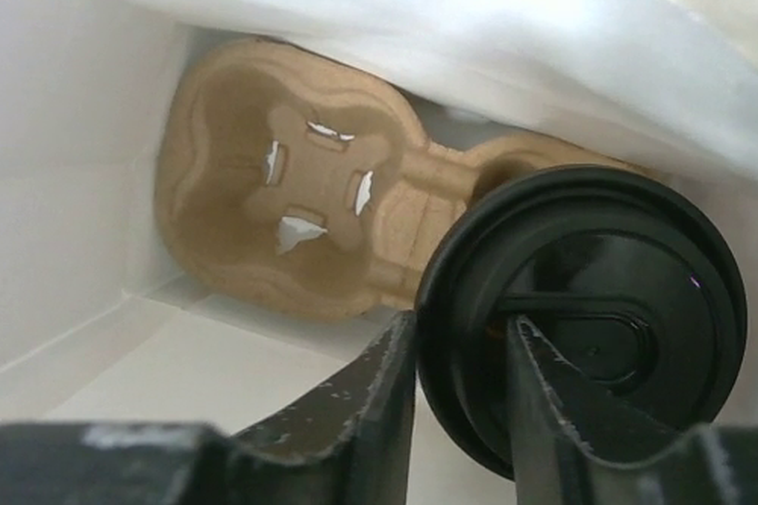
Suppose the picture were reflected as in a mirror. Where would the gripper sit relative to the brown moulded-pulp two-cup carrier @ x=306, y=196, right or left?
Left.
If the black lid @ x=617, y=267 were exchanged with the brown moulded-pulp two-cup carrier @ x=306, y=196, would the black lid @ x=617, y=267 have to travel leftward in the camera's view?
Yes.
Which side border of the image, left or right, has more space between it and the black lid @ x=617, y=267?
Left.
